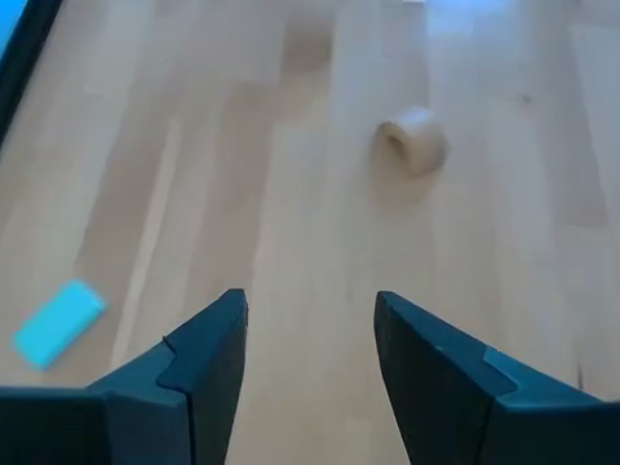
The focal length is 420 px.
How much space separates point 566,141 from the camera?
392 millimetres

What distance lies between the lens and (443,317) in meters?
0.32

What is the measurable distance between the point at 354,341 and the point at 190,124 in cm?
23.9

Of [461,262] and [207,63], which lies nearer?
[461,262]

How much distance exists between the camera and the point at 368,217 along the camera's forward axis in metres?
0.35

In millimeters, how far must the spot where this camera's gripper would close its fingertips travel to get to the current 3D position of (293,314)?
207

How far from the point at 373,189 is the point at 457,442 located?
30.2cm

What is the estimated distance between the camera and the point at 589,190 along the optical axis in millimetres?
372

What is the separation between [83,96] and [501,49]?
416 millimetres

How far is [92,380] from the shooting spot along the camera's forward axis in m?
0.28

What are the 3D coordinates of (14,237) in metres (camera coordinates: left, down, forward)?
(0.244, 0.004, 0.323)

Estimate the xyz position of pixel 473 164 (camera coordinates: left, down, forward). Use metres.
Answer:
(-0.141, -0.059, 0.376)

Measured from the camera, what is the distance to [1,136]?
359 mm

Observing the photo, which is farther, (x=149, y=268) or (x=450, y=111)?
(x=450, y=111)

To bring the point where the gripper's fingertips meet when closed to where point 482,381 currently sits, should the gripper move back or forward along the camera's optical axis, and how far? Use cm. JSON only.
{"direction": "back", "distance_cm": 4.7}

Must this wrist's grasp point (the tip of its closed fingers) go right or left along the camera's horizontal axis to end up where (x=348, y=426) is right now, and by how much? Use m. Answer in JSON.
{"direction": "right", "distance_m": 0.025}

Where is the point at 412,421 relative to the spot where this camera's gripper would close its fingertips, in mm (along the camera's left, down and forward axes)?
(-20, 17, -26)

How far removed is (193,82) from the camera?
1.308ft

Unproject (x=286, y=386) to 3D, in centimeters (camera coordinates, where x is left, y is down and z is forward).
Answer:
(1.7, 10.8, 29.1)

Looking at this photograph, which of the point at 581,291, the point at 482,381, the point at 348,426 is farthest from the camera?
the point at 581,291

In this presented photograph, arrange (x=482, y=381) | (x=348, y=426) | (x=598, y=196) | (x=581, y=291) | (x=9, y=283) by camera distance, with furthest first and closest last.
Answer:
(x=598, y=196) → (x=581, y=291) → (x=9, y=283) → (x=348, y=426) → (x=482, y=381)

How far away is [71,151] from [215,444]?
367 mm

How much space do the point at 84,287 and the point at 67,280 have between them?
0.02m

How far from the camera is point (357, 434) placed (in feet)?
0.92

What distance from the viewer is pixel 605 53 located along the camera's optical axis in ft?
1.44

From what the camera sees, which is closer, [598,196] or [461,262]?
[461,262]

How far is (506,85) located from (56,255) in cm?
43.3
